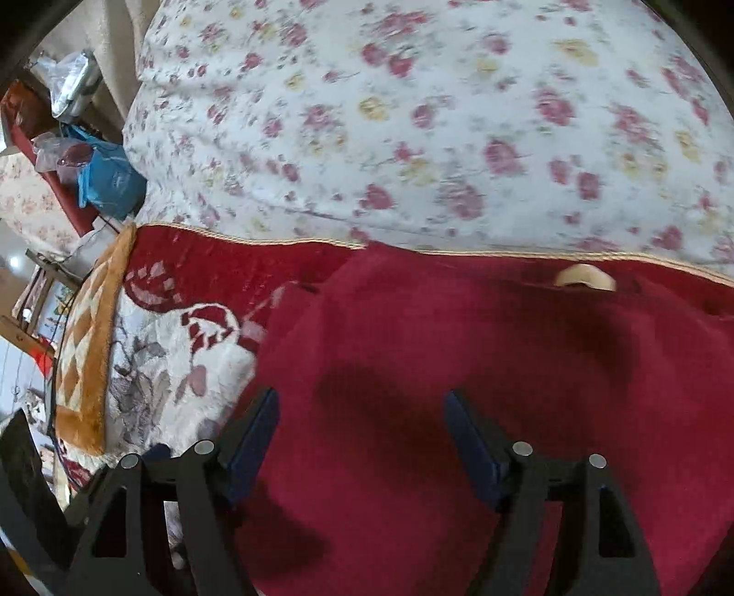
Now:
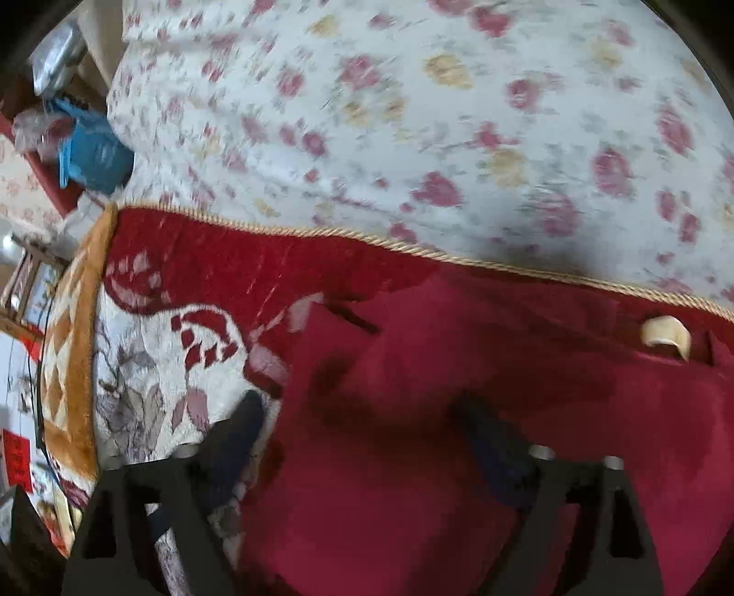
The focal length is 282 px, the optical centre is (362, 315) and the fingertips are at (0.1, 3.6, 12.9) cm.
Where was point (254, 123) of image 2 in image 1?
[248, 157]
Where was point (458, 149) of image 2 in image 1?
[385, 164]
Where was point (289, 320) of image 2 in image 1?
[271, 301]
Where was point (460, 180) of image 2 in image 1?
[390, 187]
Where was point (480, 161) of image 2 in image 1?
[400, 171]
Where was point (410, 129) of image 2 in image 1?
[352, 155]
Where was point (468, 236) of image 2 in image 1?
[404, 230]
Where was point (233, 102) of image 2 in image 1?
[233, 141]
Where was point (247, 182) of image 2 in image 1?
[244, 204]
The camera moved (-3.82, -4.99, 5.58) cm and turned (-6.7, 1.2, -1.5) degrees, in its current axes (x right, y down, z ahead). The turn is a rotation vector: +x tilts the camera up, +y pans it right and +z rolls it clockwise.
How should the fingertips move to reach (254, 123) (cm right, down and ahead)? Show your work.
Same point in image 1: (248, 157)
Lens distortion: too large to triangulate
Depth ≈ 18.9 cm
Right of the camera ≈ -9.3 cm
Down from the camera ≈ -16.7 cm
Offset = (right, down, depth) − fingertips = (-9.3, -16.7, 18.9) − (0.1, 3.6, 12.9) = (-9.4, -20.3, 6.0) cm
Would the fingertips close on that exact spot? no
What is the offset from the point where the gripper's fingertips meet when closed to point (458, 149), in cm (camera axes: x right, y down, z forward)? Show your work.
Same point in image 1: (385, 164)
Lens distortion: too large to triangulate
Depth ≈ 13.8 cm
Right of the camera ≈ 5.7 cm
Down from the camera ≈ -9.8 cm
Offset = (right, down, depth) − fingertips = (5.7, -9.8, 13.8) − (0.1, 3.6, 12.9) = (5.6, -13.4, 0.9) cm
Would the fingertips close on that exact spot? no
